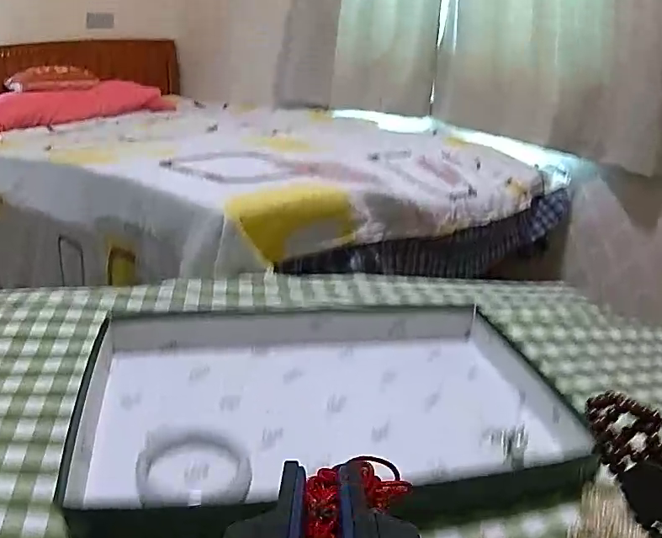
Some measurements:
So how far is the spot at pixel <340, 3> from the shared tray located at <322, 413>? (Unit: m) Digits only.
2.04

Given 0.72 m, is the spot at pixel <248, 145> nearer the camera than that? Answer yes or no.
no

